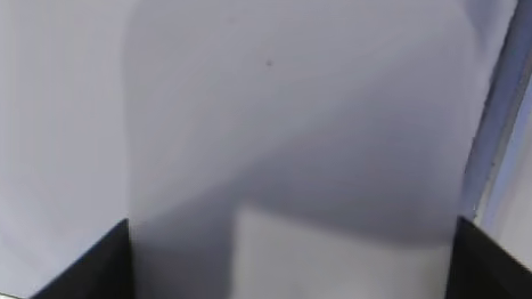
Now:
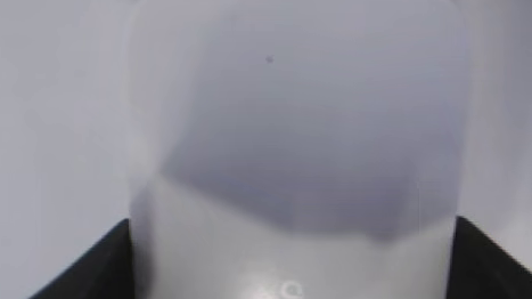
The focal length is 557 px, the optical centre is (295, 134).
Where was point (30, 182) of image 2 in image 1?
out of view
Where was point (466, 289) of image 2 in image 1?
on the gripper
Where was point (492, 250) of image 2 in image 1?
on the gripper
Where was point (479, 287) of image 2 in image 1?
on the gripper
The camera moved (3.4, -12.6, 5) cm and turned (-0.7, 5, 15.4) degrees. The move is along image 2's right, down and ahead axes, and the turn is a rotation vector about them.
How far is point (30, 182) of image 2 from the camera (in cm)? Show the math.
Same point in image 1: out of view, so can't triangulate
Estimated depth ≈ 17.5 cm
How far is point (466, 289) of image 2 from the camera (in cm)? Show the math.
Same point in image 1: it moves with the camera, so can't triangulate
Estimated depth ≈ 9.8 cm
